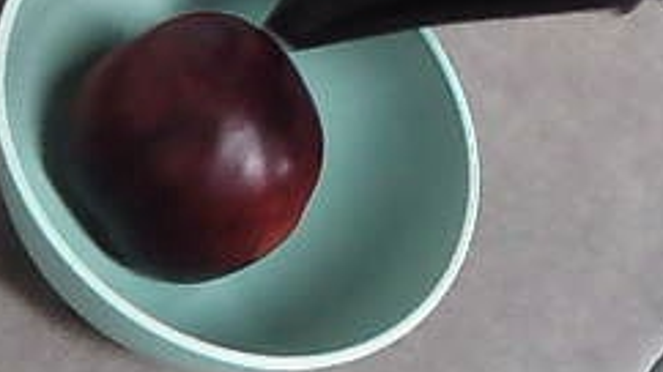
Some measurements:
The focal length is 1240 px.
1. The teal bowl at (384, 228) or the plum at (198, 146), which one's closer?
The plum.
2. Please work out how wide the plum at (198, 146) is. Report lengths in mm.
59 mm.
